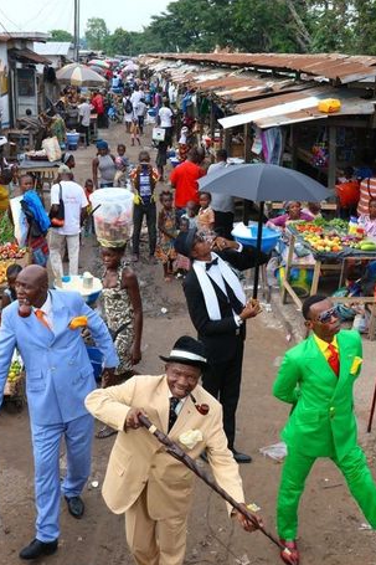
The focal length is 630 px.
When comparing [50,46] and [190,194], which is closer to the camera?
[190,194]

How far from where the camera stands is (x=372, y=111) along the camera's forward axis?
28.5 feet

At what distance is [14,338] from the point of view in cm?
378

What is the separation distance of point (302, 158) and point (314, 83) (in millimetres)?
1364

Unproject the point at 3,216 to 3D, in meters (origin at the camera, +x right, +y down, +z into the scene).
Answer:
(-2.80, -1.00, 9.57)

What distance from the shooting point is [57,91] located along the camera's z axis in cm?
3185

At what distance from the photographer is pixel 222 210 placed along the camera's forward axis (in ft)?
31.2

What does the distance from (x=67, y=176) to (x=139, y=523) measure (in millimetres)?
6764

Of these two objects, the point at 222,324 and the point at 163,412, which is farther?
the point at 222,324

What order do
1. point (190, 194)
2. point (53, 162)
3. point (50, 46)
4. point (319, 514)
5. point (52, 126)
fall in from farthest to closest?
point (50, 46)
point (52, 126)
point (53, 162)
point (190, 194)
point (319, 514)

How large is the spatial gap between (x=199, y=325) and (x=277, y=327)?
3.60 metres

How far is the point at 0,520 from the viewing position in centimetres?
454

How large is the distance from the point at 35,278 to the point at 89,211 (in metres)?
6.11

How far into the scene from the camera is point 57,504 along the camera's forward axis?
4050 mm

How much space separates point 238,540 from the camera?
14.2 ft

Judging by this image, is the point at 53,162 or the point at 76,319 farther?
the point at 53,162

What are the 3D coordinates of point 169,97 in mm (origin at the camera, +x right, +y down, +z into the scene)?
(-700, -6986, 23565)

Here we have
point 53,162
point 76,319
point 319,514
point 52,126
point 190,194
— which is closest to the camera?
point 76,319

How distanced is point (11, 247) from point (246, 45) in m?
32.8

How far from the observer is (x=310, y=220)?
867 centimetres

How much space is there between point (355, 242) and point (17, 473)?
468 centimetres

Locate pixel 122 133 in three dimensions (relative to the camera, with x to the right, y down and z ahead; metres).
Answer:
(-2.88, -6.54, 27.46)

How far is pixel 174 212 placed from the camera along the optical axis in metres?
11.0
